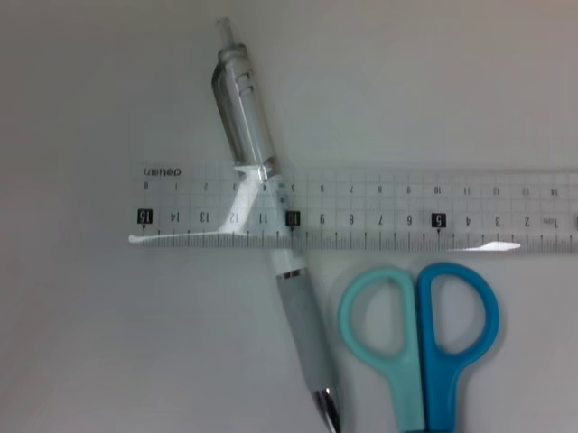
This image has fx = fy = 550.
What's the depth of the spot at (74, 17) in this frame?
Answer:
210 mm.
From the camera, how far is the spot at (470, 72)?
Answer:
198 mm.
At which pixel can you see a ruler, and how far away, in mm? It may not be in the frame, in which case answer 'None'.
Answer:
(361, 221), 193 mm
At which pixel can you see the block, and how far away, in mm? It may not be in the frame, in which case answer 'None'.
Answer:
None
